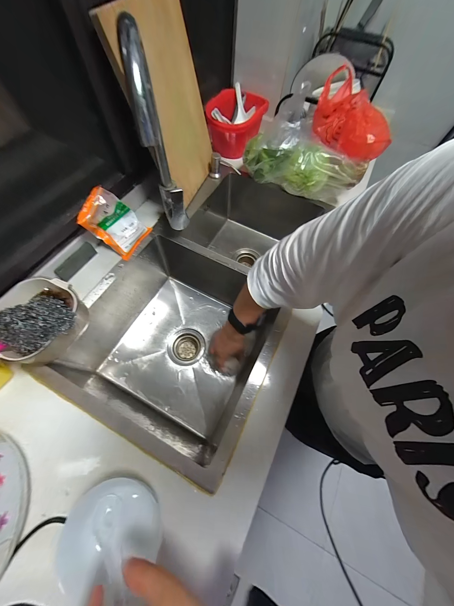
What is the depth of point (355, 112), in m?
0.508
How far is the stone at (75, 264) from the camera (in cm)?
50.6
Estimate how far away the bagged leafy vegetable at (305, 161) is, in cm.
60.7
